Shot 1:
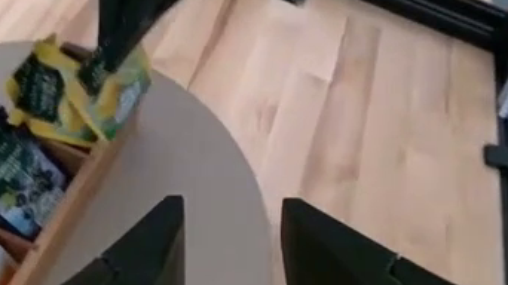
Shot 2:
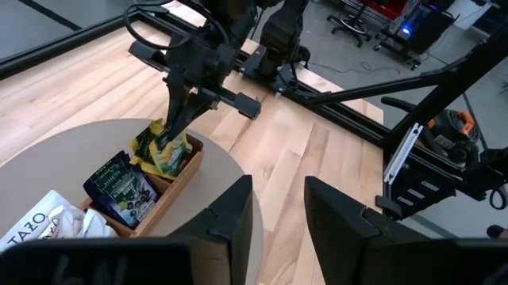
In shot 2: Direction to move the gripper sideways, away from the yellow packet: right.
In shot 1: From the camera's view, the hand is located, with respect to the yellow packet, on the right.
